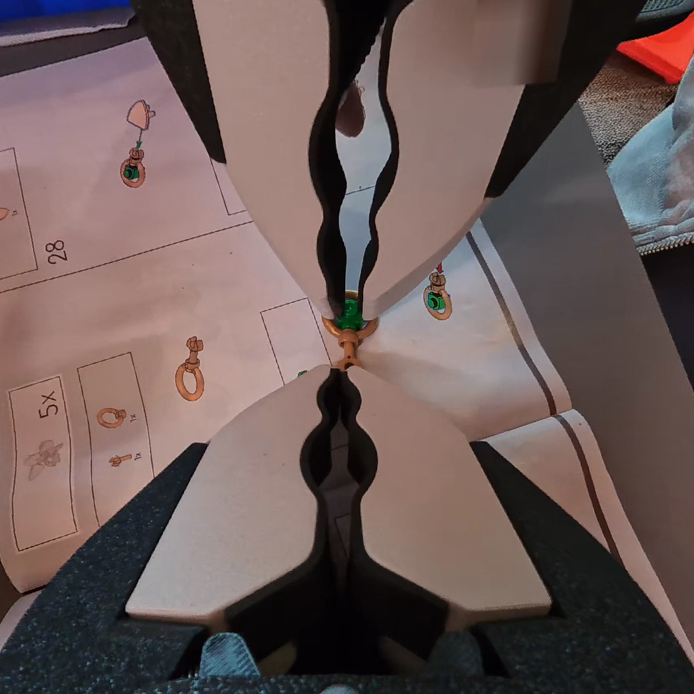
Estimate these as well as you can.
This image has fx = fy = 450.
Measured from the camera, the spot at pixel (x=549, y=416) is 147 millimeters away.
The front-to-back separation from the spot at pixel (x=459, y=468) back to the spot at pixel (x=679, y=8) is 226 millimeters.
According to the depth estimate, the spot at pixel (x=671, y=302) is 214 millimeters from the camera.
